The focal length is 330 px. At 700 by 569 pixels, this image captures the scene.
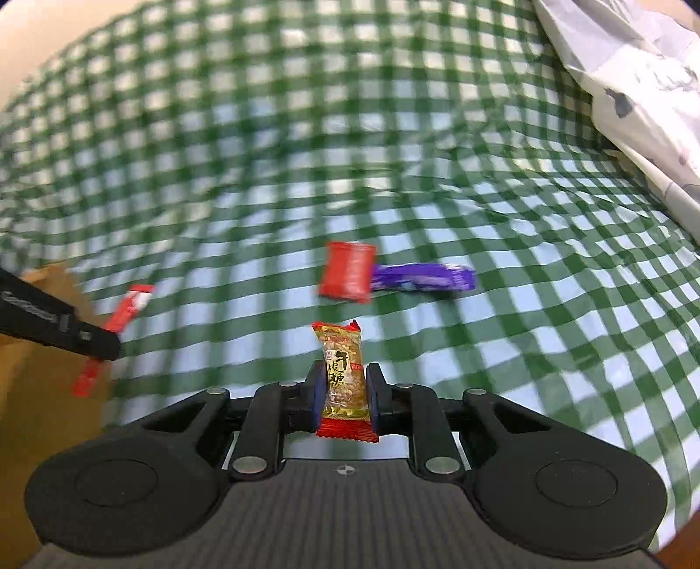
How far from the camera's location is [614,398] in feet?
0.669

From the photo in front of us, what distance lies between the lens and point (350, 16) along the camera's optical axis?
0.398m

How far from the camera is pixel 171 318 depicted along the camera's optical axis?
0.343 metres

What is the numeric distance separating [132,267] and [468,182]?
1.775 feet

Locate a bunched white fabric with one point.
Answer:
(635, 88)

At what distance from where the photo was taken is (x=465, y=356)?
0.267 m

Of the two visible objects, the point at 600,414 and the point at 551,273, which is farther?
the point at 551,273

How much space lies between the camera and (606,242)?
342 mm

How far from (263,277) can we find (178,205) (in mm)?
256

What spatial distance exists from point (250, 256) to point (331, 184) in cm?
18.4

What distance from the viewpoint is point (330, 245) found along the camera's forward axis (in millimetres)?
382

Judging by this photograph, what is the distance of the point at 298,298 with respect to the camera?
0.346 metres

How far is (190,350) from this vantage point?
308mm

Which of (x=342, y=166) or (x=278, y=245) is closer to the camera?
(x=278, y=245)

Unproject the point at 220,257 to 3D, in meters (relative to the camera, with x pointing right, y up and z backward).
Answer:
(-0.166, 0.047, -0.409)

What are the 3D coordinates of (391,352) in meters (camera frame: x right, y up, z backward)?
(0.040, -0.052, -0.284)

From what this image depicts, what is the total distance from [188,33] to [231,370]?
1.741ft

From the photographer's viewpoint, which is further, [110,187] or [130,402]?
[110,187]
